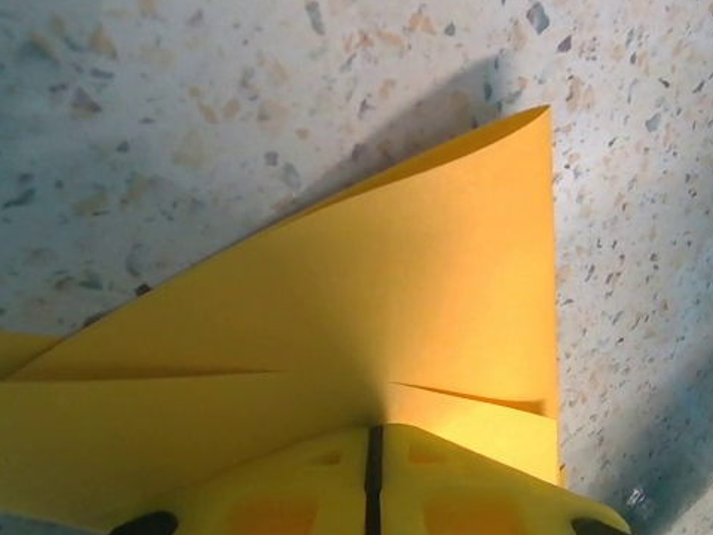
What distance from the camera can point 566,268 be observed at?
10.7 cm

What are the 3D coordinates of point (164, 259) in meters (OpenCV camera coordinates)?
(-0.021, -0.001, 0.063)

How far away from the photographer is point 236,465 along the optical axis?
7.6 cm

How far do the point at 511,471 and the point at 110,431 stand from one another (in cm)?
4.8

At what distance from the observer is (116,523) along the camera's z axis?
72 millimetres

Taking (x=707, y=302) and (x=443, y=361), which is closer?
(x=443, y=361)

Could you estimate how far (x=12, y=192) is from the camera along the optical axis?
52 mm

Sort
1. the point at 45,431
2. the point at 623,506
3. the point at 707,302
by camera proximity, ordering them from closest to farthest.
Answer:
the point at 45,431, the point at 707,302, the point at 623,506

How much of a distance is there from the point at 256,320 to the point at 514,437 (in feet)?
0.21

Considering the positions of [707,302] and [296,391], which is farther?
[707,302]

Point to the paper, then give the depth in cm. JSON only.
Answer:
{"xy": [379, 284], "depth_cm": 7.8}

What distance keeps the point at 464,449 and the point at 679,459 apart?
14.6cm

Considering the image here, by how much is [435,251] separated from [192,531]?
45 millimetres

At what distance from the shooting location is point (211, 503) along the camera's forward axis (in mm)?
67

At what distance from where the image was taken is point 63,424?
62mm

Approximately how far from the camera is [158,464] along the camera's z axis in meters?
0.07

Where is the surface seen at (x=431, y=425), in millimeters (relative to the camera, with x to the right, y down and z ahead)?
(12, 26, 95)

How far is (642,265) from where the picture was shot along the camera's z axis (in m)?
0.12
